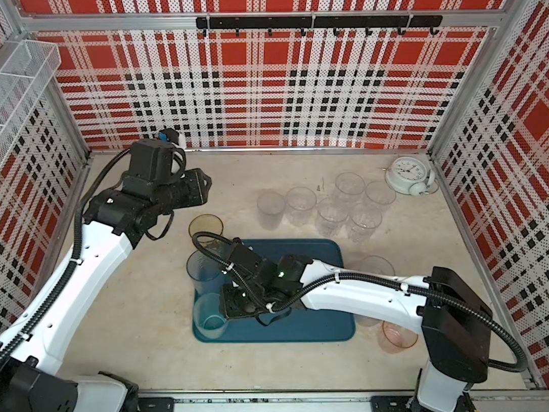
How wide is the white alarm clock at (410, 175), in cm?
13.9
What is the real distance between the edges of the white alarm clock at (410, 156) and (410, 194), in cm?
13.0
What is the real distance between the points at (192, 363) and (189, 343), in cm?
4.4
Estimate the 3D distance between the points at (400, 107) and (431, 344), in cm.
87.0
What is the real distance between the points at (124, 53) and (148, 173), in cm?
59.5
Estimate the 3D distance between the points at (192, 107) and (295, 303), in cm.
76.4
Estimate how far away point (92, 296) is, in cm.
47.3
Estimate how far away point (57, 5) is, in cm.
89.6
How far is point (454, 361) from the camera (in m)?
0.455
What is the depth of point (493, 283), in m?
0.983
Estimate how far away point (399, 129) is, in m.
1.220
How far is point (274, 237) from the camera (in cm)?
101.2
